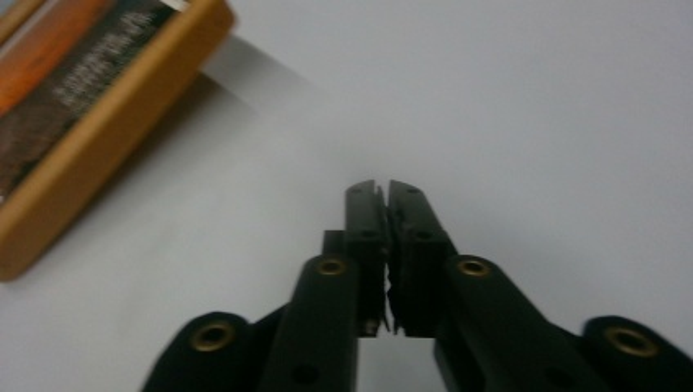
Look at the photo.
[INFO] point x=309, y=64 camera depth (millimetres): 227
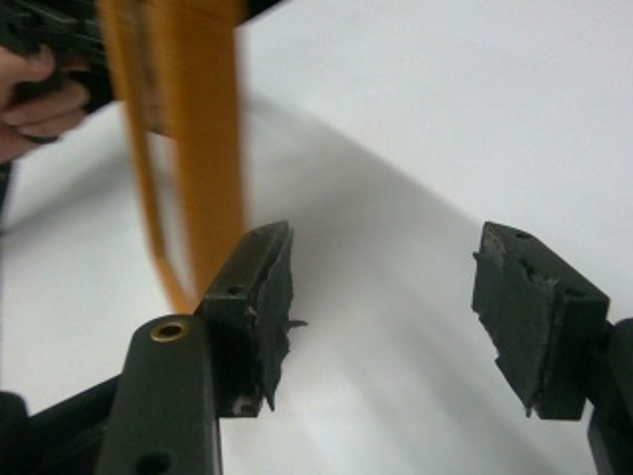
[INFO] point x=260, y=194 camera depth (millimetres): 304
